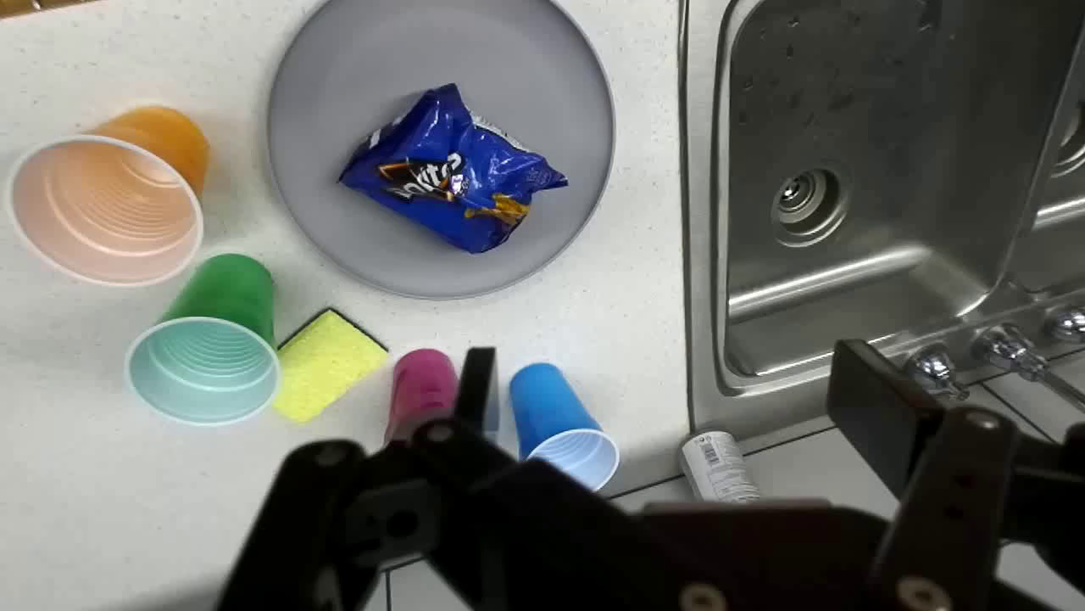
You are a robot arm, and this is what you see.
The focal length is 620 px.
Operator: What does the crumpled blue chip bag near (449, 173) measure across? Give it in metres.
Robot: about 0.123 m
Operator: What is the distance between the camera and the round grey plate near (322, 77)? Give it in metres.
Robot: about 0.437 m
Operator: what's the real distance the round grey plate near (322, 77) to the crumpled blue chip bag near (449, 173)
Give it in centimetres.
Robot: about 11.1 cm
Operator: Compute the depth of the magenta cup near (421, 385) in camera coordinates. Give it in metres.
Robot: about 0.534 m
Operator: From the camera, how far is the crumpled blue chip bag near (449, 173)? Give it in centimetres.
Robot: about 44.1 cm
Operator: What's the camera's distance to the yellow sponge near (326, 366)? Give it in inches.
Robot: about 21.5 in
